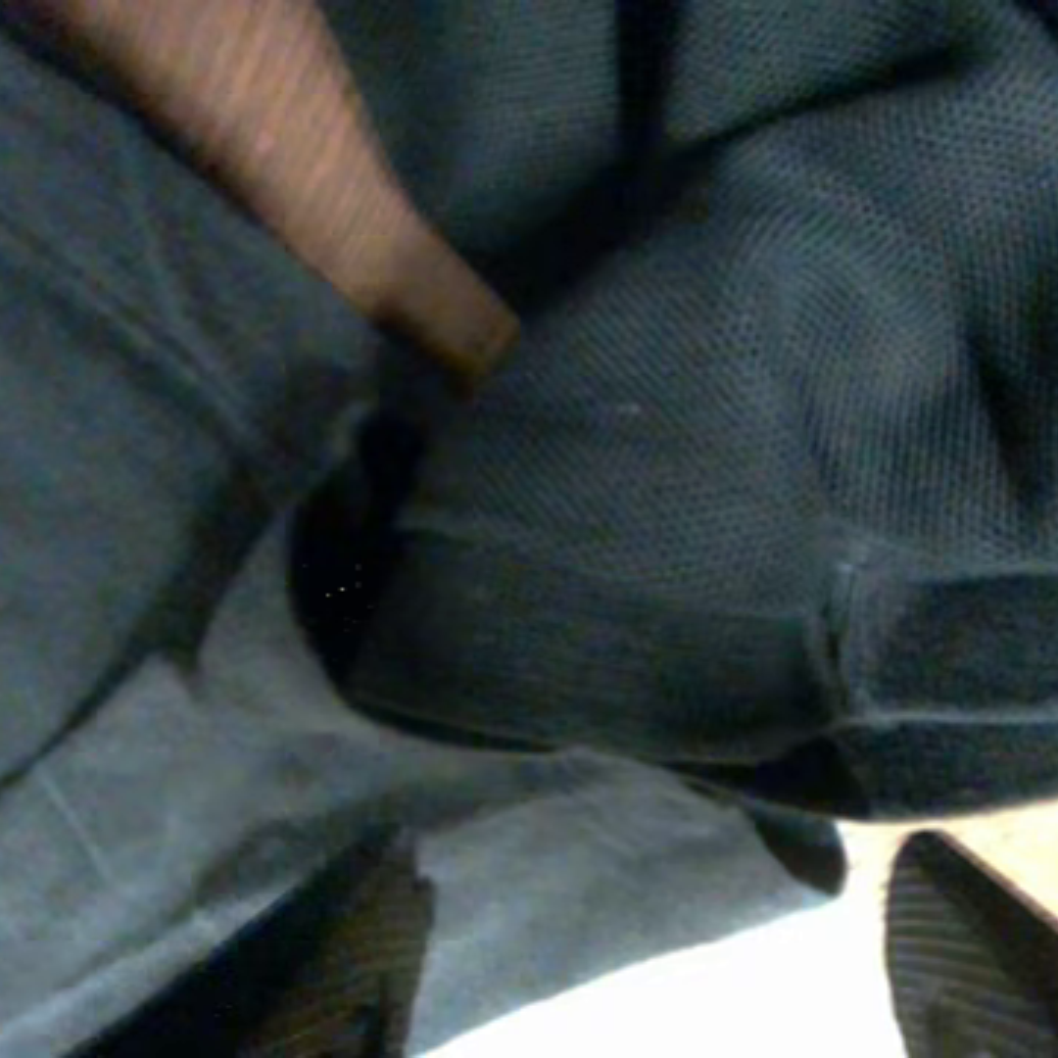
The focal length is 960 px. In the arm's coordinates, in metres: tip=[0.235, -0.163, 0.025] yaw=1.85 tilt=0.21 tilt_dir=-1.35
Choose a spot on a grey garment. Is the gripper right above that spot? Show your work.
Grey garment: pixel (57, 762)
Where the gripper would land: (707, 691)
Error right in the image ≈ -0.106 m
Error up in the image ≈ -0.028 m
Image right, in the arm's axes = (cos(yaw), sin(yaw)) = (cos(1.85), sin(1.85)) = (-0.276, 0.961)
Image up, in the arm's axes = (-sin(yaw), cos(yaw)) = (-0.961, -0.276)
Move = error right × image right + error up × image up = -0.106 × (-0.276, 0.961) + (-0.028) × (-0.961, -0.276) = (0.056, -0.094) m
New position = tip + move = (0.235, -0.163) + (0.056, -0.094) = (0.291, -0.257) m
Distance to move = √(0.056² + (-0.094)²) = 0.109 m
Lined up (within 0.02 m)? 0.109 ≥ 0.02, so no
